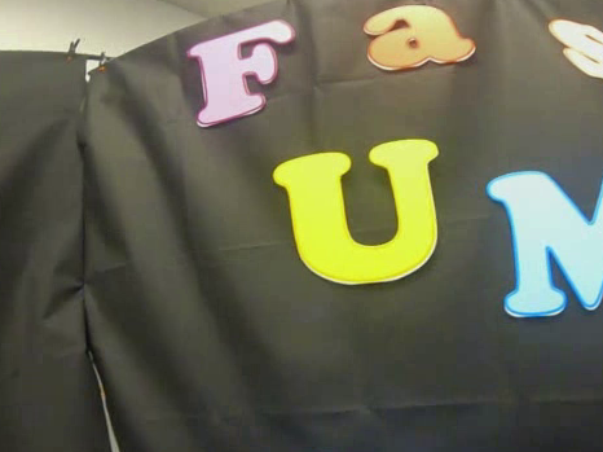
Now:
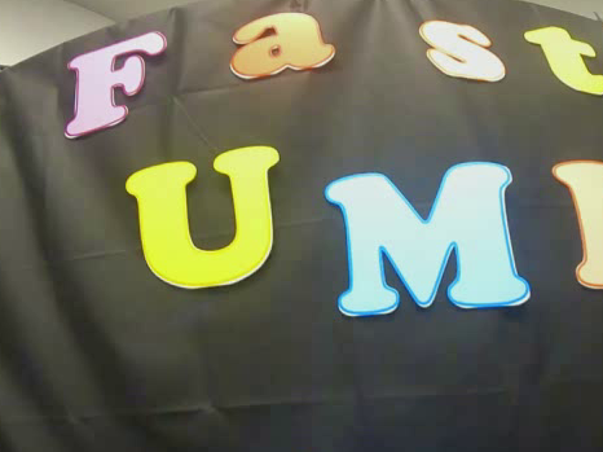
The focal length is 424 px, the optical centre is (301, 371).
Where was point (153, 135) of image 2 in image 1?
[298, 125]
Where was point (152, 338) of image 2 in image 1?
[309, 336]
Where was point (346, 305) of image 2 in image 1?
[512, 305]
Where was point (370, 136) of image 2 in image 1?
[525, 134]
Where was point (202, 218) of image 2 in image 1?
[360, 211]
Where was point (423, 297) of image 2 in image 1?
[590, 299]
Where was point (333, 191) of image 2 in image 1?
[495, 188]
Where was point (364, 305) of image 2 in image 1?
[531, 306]
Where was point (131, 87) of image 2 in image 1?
[264, 75]
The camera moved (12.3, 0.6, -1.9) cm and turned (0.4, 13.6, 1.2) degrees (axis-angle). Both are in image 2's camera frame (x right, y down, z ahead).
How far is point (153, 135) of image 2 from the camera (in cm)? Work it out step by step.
Same point in image 1: (298, 125)
Lens distortion: too large to triangulate
Depth by eye ≈ 73.1 cm
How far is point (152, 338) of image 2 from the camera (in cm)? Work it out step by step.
Same point in image 1: (309, 336)
Lens distortion: too large to triangulate
Depth by eye ≈ 82.7 cm
